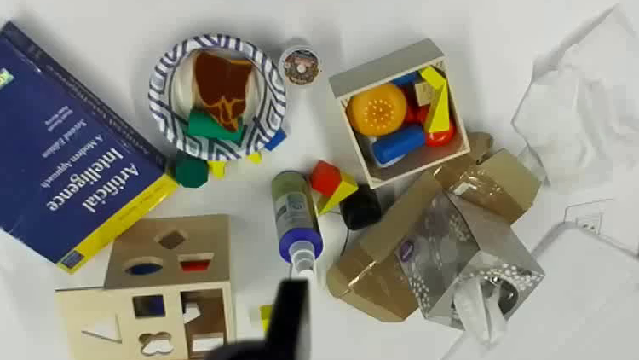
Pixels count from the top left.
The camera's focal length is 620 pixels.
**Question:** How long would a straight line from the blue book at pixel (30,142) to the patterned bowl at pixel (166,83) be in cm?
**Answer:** ~15.4 cm

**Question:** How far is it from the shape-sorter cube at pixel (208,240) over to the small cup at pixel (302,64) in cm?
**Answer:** ~23.8 cm

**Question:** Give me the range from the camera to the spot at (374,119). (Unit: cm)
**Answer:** ~74.4 cm

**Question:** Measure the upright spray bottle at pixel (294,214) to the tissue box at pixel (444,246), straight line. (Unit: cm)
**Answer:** ~20.3 cm

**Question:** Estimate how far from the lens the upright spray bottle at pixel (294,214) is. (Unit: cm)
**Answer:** ~71.2 cm

